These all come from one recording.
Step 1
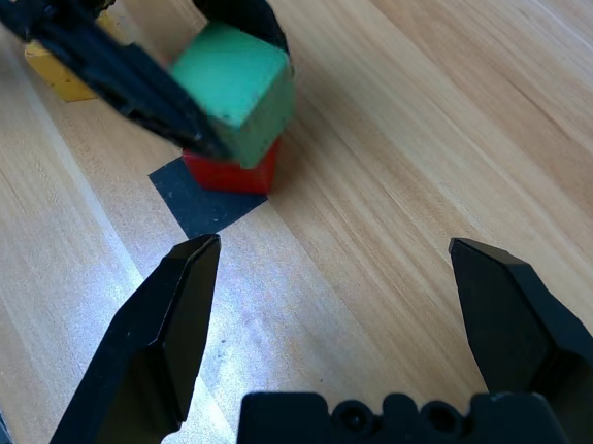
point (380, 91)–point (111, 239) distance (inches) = 7.0
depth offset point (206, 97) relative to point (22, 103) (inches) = -3.9
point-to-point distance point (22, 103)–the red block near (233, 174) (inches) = 6.2
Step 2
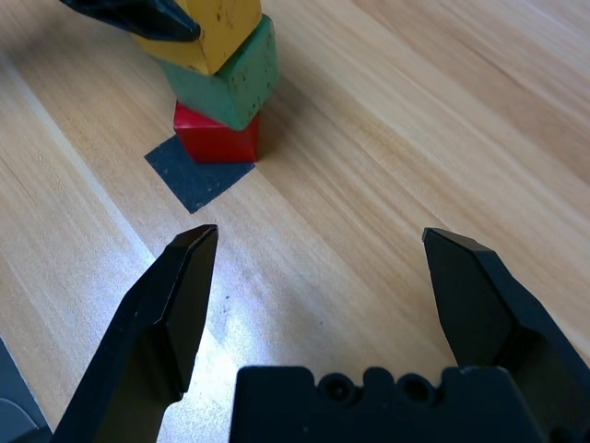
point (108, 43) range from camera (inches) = 10.4
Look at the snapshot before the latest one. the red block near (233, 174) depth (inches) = 8.2
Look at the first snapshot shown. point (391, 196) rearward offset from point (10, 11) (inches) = 3.4
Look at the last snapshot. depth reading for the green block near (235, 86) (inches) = 6.3
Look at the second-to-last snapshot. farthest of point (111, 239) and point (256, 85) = point (111, 239)
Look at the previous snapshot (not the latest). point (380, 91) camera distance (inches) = 9.8
